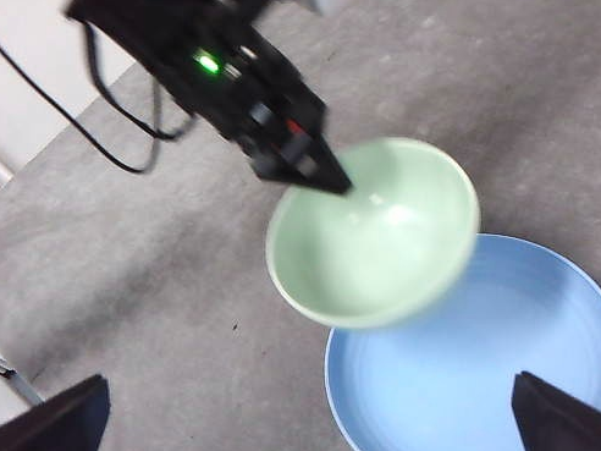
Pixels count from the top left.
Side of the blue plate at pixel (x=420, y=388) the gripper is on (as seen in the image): left
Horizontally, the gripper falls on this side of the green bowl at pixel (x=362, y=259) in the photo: left
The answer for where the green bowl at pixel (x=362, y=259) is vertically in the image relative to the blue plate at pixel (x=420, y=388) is up.
